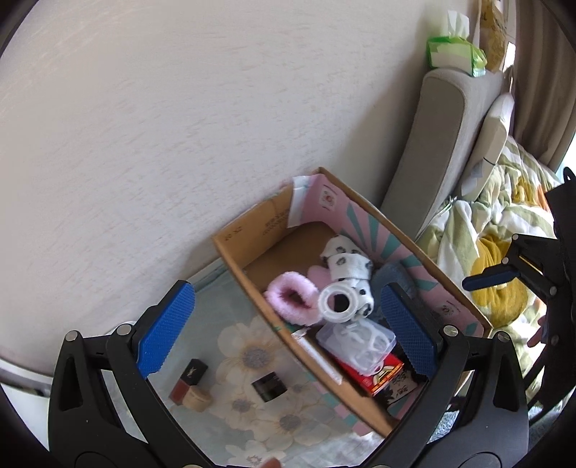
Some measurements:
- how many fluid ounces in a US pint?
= 16 US fl oz
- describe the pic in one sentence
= A black gripper with blue pads reaches over a floral-patterned surface with a few small items and an open cardboard box full of odds and ends, with a wall on the left and a bed on the right.
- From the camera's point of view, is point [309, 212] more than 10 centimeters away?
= Yep.
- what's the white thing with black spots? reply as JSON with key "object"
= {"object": "spotted plush toy"}
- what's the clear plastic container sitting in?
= It's in the open cardboard box, among other odds and ends.
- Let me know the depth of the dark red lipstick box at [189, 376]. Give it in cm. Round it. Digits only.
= 23
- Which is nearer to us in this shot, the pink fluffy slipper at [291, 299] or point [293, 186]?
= pink fluffy slipper at [291, 299]
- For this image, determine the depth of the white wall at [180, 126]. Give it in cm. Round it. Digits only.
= 15
